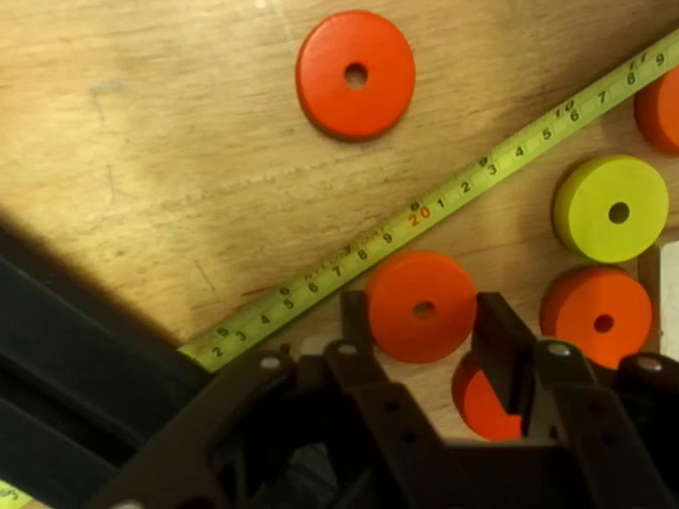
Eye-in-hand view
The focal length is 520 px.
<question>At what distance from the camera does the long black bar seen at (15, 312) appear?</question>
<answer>approx. 146 mm</answer>
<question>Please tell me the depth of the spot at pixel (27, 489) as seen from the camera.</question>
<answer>approx. 163 mm</answer>
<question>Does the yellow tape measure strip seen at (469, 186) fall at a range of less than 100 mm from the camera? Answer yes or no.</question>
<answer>no</answer>
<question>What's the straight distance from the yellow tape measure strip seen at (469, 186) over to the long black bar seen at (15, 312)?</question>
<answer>approx. 141 mm</answer>
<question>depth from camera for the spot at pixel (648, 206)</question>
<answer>approx. 175 mm</answer>
